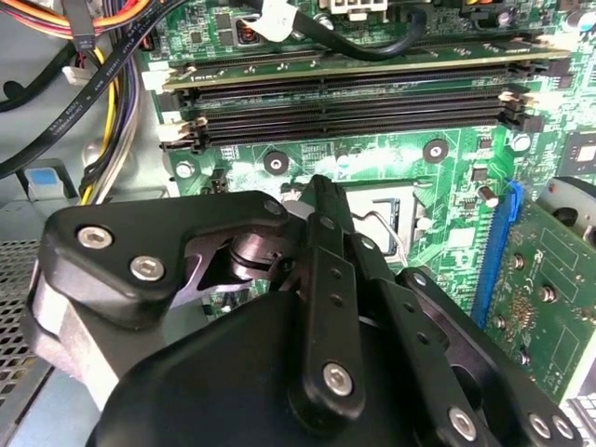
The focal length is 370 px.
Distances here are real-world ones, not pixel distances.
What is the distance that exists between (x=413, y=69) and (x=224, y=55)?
0.077m

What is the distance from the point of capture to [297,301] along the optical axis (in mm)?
87

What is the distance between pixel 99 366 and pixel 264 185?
4.97 inches

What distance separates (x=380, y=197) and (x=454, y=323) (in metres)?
0.086

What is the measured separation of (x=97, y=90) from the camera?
0.142 m

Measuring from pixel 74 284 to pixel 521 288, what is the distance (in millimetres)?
185

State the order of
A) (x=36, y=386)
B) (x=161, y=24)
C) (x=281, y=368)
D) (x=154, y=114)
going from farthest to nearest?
(x=154, y=114)
(x=161, y=24)
(x=36, y=386)
(x=281, y=368)

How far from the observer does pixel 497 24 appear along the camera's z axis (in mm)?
134

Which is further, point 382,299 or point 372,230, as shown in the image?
point 372,230

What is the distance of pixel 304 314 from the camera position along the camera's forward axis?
0.076 m

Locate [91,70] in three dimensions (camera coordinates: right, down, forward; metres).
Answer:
(-0.087, -0.064, 0.155)

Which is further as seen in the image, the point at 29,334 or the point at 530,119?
the point at 530,119

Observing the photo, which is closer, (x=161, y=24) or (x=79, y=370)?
(x=79, y=370)

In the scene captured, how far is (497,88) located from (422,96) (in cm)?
3.1

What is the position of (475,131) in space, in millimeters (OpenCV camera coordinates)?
(82, -41, 168)

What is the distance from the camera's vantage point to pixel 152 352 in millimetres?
68

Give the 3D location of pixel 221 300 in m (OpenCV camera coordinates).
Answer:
(-0.045, 0.047, 0.218)

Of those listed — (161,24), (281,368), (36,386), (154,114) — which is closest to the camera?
(281,368)

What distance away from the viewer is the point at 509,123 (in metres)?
0.152

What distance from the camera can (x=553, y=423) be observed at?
0.081m

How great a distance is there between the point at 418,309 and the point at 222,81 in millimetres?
92

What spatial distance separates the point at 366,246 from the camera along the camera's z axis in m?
0.124

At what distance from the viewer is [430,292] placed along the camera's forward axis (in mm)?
115
